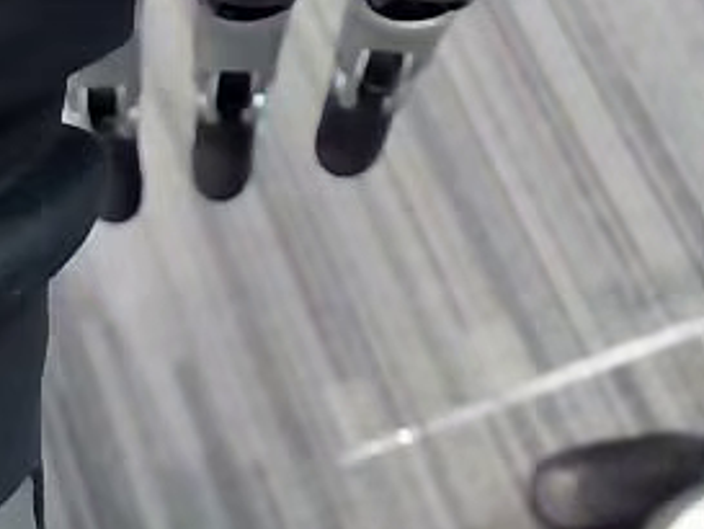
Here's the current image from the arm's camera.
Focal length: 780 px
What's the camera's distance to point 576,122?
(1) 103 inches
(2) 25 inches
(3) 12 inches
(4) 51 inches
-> (2)
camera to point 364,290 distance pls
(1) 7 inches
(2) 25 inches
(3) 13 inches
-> (2)
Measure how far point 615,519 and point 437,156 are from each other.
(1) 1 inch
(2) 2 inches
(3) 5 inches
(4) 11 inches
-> (4)
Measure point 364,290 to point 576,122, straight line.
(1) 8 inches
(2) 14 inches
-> (1)
